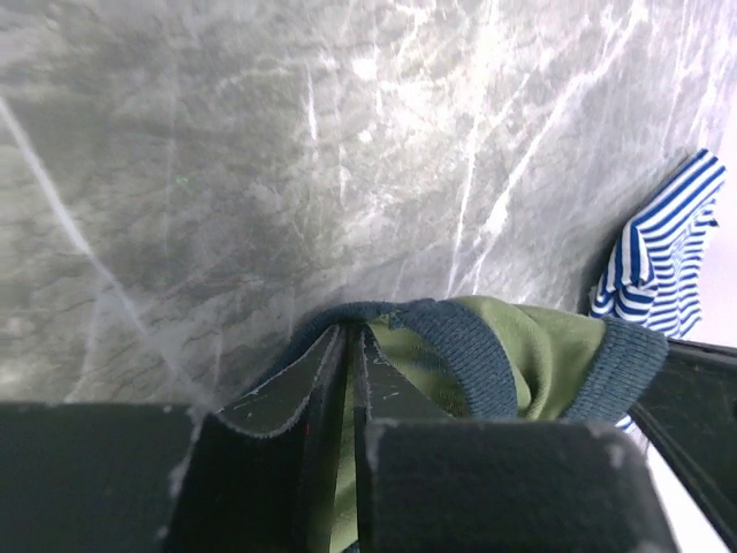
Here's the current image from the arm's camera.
Is the spot at pixel 736,189 more than 10 inches from where the picture was taken?
Yes.
Find the depth of the spot at pixel 561,245.
9.9 inches.
Looking at this photo, what's the depth of the spot at pixel 517,82?
7.1 inches.
Range to the spot at pixel 86,173?
3.6 inches.
Estimate depth: the spot at pixel 443,22.
5.7 inches.
please estimate depth for the spot at pixel 227,376
5.1 inches.
Depth estimate for the spot at pixel 435,262, please.
7.0 inches.
